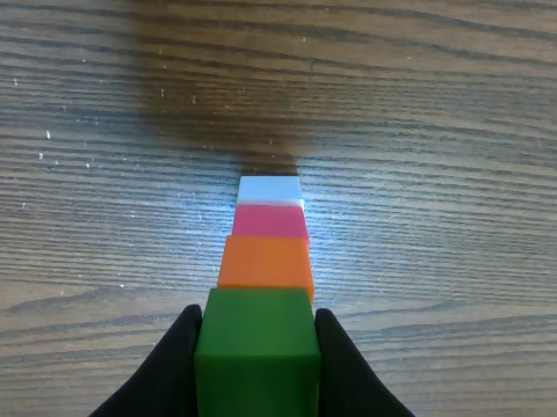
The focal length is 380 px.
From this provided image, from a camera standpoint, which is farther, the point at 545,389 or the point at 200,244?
the point at 545,389

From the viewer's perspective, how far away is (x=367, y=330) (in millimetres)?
208

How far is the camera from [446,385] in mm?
228

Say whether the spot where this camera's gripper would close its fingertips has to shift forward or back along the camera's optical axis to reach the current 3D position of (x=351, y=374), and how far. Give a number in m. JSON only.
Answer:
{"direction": "back", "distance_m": 0.029}

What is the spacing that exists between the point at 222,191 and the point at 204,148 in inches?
0.83

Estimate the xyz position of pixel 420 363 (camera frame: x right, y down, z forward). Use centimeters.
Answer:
(8.1, 8.8, 21.9)

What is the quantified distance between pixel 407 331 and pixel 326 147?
0.115m

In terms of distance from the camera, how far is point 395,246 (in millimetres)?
187

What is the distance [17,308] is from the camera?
0.637ft

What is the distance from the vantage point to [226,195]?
0.172 m

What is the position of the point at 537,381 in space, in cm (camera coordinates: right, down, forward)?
(15.1, 10.2, 22.9)

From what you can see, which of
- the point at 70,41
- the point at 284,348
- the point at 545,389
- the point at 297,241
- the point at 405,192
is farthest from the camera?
the point at 545,389

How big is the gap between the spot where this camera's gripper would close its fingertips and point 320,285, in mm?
100

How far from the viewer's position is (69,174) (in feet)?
0.540

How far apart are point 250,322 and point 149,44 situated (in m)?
0.116

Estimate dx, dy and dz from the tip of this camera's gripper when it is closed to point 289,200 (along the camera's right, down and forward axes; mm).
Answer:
(9, -34, 46)

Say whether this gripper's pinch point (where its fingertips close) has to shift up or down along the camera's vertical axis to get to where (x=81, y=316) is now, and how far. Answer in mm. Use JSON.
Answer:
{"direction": "down", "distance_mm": 27}

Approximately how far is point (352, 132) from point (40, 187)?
141 mm

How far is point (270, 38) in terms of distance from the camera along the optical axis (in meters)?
0.146

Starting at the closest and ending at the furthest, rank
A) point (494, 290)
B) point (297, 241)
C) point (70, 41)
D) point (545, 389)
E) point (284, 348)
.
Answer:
point (284, 348) < point (297, 241) < point (70, 41) < point (494, 290) < point (545, 389)

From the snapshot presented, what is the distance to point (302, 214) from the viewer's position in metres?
0.135

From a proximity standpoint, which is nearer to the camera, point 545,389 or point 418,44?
point 418,44

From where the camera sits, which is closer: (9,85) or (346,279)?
(9,85)

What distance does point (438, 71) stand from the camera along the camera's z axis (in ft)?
0.504

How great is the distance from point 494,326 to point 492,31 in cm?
14.8

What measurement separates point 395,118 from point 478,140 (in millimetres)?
38

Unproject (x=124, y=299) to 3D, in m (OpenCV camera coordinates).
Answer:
(-0.081, 0.048, 0.194)
